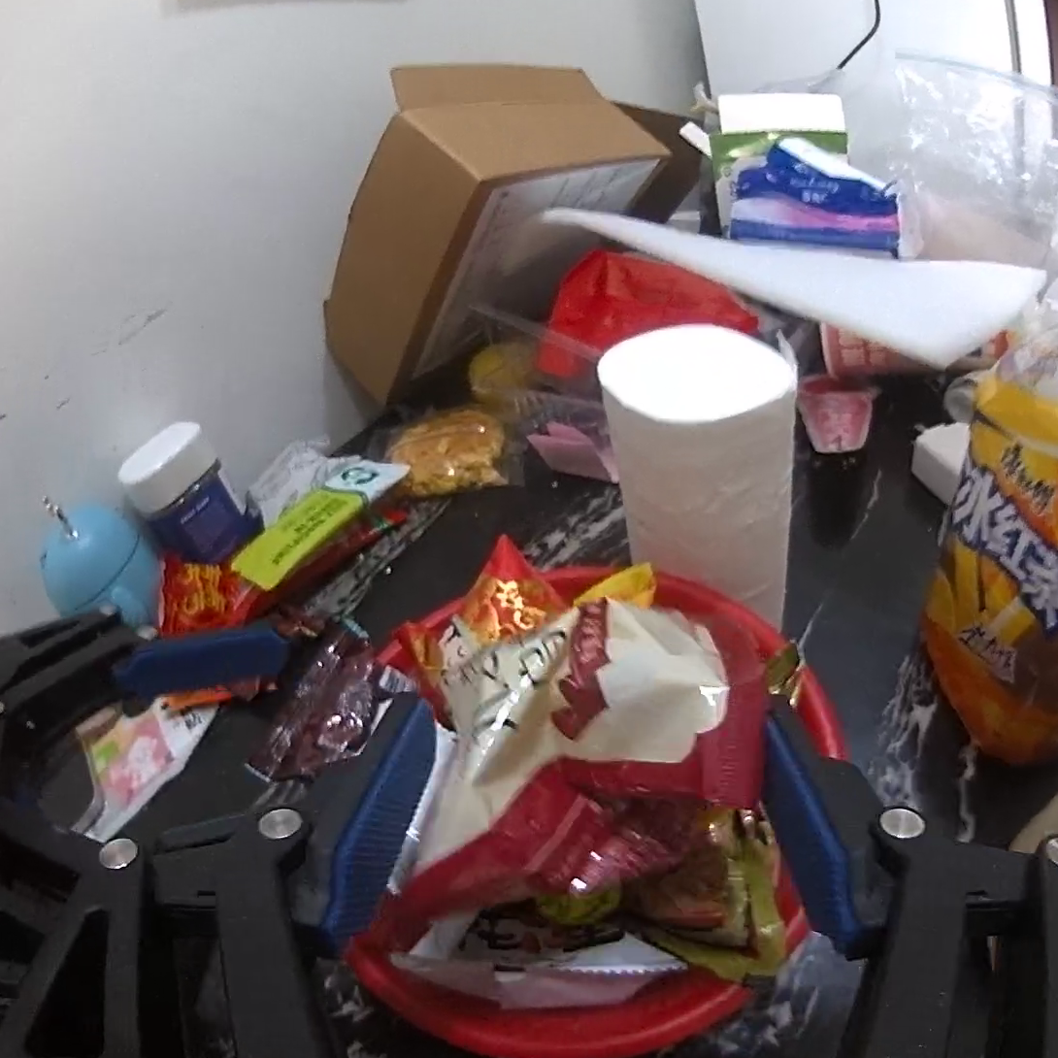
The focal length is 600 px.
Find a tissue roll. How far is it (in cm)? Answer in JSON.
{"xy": [698, 401], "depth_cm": 18.2}
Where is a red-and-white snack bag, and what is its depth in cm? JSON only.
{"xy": [601, 725], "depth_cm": 11.4}
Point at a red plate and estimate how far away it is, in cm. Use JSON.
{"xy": [687, 1002], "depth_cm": 11.7}
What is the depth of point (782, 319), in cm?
33.7
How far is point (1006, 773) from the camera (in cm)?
18.8
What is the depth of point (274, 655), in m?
0.171
